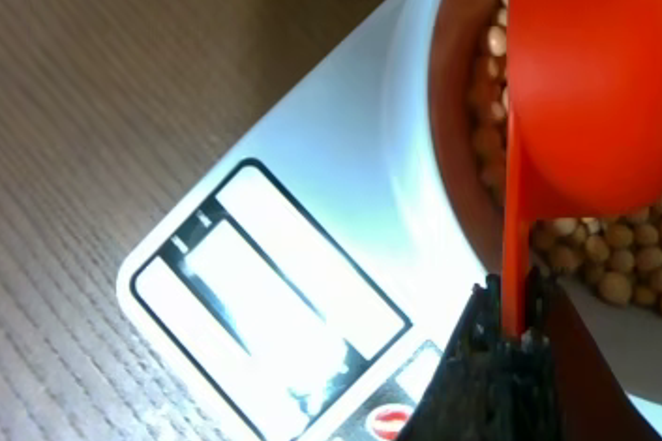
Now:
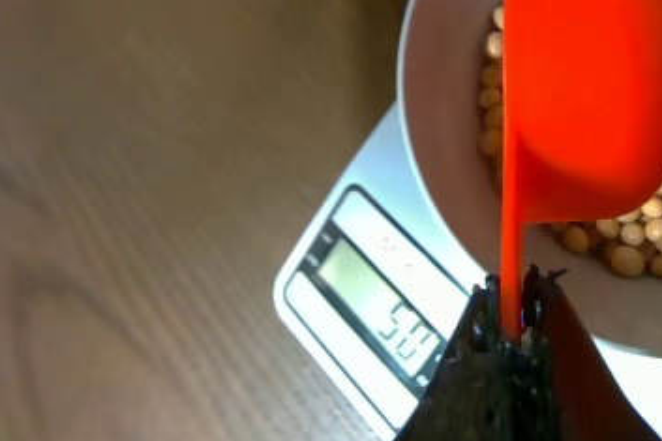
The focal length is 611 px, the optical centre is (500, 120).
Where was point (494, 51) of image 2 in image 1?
[494, 45]
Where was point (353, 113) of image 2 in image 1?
[242, 66]
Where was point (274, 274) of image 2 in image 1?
[117, 256]
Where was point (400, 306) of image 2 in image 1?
[301, 311]
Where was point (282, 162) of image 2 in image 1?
[134, 111]
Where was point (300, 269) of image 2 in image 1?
[161, 253]
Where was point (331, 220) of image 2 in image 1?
[213, 197]
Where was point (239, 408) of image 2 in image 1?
[33, 424]
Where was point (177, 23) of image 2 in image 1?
out of view
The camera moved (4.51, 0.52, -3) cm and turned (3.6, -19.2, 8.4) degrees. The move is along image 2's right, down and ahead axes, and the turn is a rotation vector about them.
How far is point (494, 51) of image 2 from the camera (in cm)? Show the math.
Same point in image 1: (494, 45)
Lens distortion: small
Without the rotation = (494, 45) rotated by (-3.6, 19.2, -8.4) degrees = (696, 67)
Parallax in x = 696 - 494 = 202 px
Pixels from centre = 696 - 500 = 196 px
Depth = (focal length * move right - pixels from centre * move ahead) / parallax = (611 * 4.51 - 196 * (-3)) / 202 = (2755.61 - (-588)) / 202 = 3343.61 / 202 = 16.6 cm
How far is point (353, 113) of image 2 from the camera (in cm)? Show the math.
Same point in image 1: (242, 66)
Lens distortion: small
Without the rotation = (242, 66) rotated by (-3.6, 19.2, -8.4) degrees = (458, 128)
Parallax in x = 458 - 353 = 105 px
Pixels from centre = 458 - 500 = -42 px
Depth = (focal length * move right - pixels from centre * move ahead) / parallax = (611 * 4.51 - (-42) * (-3)) / 105 = (2755.61 - 126) / 105 = 2629.61 / 105 = 25.0 cm
